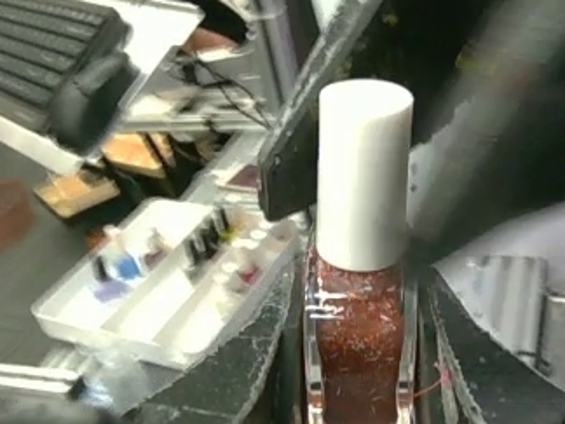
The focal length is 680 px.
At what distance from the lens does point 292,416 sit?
3.91 inches

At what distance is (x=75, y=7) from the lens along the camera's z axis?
28.86 inches

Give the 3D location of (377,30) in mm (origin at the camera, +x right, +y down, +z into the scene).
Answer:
(19, -37, 135)

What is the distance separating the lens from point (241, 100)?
1.434 meters

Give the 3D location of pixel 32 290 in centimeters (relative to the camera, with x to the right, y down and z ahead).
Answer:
(-83.9, 26.4, 245.4)

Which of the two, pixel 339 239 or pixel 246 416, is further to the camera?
pixel 339 239

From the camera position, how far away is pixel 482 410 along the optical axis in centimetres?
7.6

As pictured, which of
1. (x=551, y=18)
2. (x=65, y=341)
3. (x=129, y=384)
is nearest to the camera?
(x=551, y=18)

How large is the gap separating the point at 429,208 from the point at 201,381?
4.9 centimetres

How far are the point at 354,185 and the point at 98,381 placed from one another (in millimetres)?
798

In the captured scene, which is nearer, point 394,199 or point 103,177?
point 394,199

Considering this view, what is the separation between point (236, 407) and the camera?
81mm

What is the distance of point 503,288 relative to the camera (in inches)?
32.11

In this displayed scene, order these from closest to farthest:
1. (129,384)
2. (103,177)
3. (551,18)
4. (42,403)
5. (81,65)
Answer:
(551,18), (81,65), (129,384), (42,403), (103,177)

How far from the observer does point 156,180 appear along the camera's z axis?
237.0cm

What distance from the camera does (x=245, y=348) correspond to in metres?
0.103

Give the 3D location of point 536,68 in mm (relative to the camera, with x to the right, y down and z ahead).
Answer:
(39, -22, 101)

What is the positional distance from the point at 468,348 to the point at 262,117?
1.279 m

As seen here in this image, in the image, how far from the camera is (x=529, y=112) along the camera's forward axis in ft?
0.341

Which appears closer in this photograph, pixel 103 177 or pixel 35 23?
pixel 35 23

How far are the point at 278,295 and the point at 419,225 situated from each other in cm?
3.2

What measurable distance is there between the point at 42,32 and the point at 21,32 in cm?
3.6

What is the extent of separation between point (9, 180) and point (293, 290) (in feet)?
9.600
